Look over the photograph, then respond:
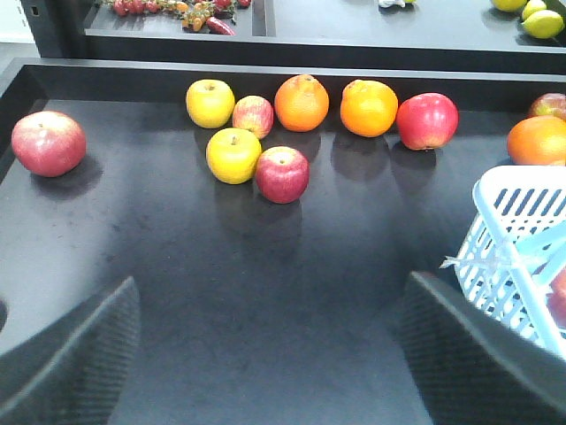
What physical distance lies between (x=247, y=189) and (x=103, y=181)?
21.1cm

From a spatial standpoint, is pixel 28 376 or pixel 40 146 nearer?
pixel 28 376

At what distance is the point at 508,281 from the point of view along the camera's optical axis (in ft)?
1.388

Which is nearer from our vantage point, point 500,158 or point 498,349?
point 498,349

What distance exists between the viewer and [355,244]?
590 millimetres

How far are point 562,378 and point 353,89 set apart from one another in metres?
0.671

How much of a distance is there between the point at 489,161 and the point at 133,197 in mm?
568

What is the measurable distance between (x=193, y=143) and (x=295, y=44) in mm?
284

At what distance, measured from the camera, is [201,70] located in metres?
0.744

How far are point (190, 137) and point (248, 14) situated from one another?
478 mm

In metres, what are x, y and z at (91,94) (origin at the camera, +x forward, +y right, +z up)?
(0.770, -0.317, 0.173)

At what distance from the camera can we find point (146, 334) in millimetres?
486

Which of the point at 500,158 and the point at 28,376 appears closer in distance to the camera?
the point at 28,376

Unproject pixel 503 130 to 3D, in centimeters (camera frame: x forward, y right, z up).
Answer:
(78.8, 41.1, 11.2)

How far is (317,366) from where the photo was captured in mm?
474

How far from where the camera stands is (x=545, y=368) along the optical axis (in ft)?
0.244

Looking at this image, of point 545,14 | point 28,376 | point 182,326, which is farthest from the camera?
point 545,14

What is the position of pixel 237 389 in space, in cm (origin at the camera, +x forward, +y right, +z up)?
(45.3, -3.7, -20.1)

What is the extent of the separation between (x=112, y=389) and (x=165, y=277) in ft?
1.467

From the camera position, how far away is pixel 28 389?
0.225ft

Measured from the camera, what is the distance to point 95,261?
0.547 m

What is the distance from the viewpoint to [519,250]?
1.332 ft

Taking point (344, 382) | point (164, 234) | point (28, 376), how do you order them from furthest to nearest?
point (164, 234)
point (344, 382)
point (28, 376)
